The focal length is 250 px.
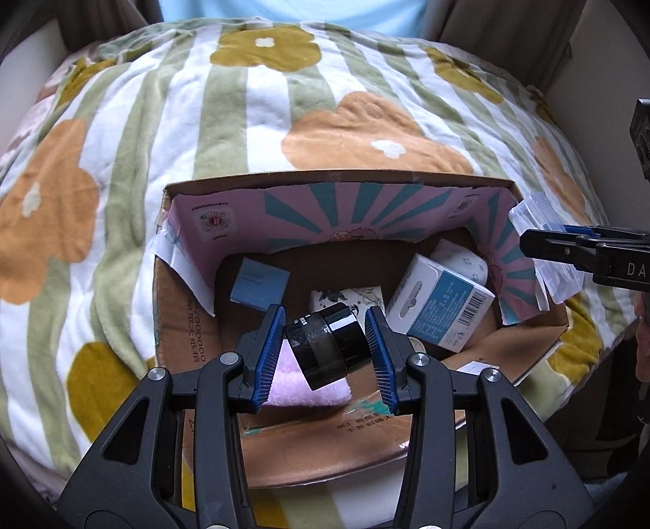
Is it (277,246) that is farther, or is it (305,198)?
(277,246)

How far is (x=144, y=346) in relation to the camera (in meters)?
0.171

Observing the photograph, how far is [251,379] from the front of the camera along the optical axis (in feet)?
0.225

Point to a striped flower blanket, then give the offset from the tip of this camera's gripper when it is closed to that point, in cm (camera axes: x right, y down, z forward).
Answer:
[252, 122], offset (-10.7, -22.3, 19.8)

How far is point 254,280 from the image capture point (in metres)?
0.179

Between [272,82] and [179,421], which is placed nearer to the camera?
[179,421]

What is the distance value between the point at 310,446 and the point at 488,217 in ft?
0.930

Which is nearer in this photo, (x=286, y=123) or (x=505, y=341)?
(x=505, y=341)

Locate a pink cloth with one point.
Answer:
(309, 393)

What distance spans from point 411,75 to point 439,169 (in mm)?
356

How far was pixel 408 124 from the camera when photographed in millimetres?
363

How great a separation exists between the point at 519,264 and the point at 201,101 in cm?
47.3

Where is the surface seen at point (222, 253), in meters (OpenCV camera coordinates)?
(-0.088, 0.004, 0.203)

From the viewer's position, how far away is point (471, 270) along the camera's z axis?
0.709 feet

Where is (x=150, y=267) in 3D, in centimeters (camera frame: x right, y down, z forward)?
(-17.9, 1.8, 21.3)

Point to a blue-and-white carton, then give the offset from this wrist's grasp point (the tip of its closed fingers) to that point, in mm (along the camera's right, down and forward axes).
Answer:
(441, 303), offset (100, 12, 64)

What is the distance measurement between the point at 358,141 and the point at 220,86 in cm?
24.3

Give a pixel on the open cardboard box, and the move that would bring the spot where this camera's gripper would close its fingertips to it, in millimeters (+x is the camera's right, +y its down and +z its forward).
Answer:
[337,181], offset (9, -80, 32)

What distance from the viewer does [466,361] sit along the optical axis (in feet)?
0.578

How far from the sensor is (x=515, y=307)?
0.213 metres

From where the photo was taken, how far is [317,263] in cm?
23.1

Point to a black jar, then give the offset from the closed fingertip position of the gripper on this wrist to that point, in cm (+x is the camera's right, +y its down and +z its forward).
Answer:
[325, 346], offset (0.1, 0.6, -3.1)
